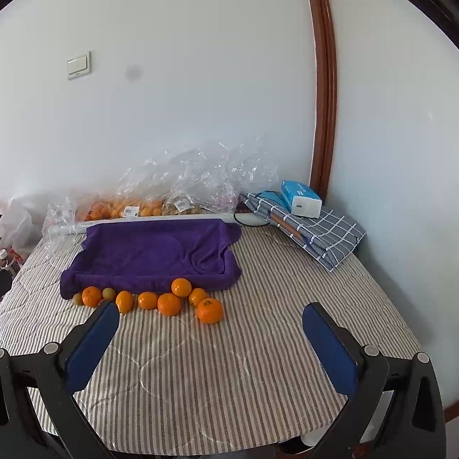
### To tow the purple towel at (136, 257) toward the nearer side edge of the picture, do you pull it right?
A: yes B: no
B

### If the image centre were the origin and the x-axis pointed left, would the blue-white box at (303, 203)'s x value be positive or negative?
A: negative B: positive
A

